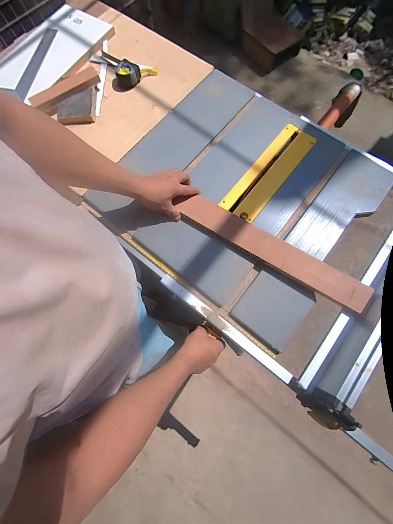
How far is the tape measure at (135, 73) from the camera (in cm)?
67.9
